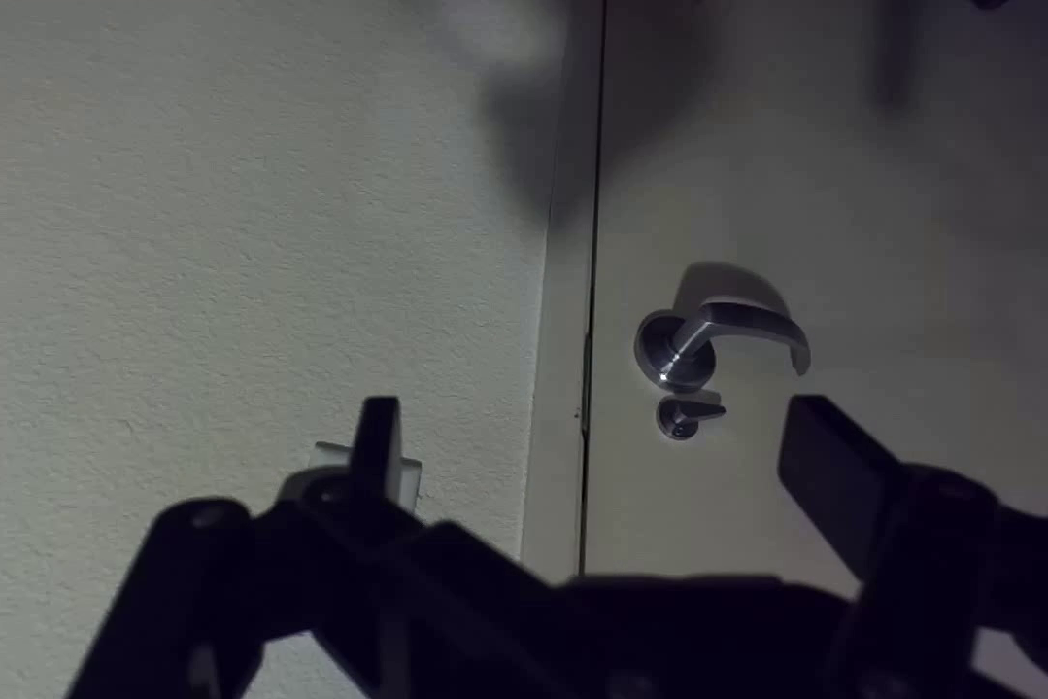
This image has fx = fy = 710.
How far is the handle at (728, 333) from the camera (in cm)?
56.0
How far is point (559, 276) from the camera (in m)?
0.623
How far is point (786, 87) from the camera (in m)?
0.857
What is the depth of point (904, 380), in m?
0.659
